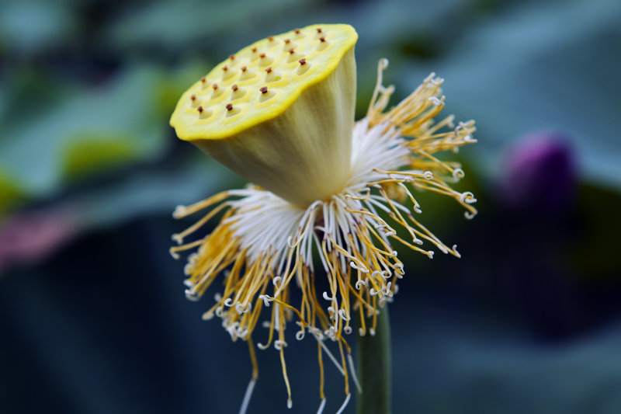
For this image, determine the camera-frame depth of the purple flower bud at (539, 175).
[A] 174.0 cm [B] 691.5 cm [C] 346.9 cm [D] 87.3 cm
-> D
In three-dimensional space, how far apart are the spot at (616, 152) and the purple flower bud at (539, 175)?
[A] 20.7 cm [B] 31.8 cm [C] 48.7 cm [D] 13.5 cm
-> A
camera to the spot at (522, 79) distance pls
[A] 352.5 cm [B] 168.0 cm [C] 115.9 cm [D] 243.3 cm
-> C
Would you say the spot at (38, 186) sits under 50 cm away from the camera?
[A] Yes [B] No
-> B
